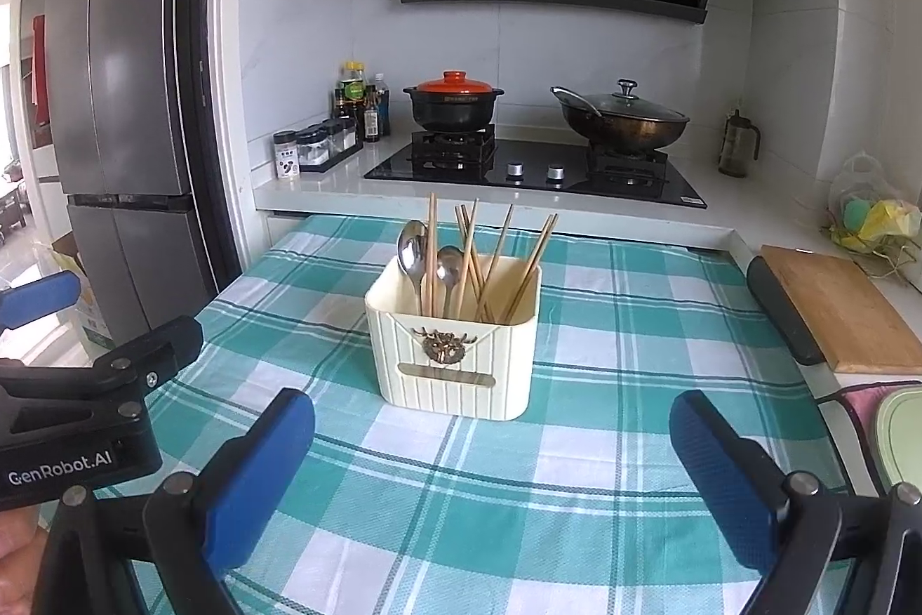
(1) Is the red-lidded pot at [453, 102] too wide for fingers limited to a 19 in opening?
Solution: Nope.
(2) In terms of the image's left and right, which way does the wooden board at [858, 330] go to reach the fridge at [130, 146]?
Solution: Left.
(3) In the photo, is the fridge at [130, 146] further right or further left than the stove at [476, 159]?
Solution: Left.
(4) To get the red-lidded pot at [453, 102] over to the wooden board at [858, 330], would it have to go right or left in the image?
Solution: Right.
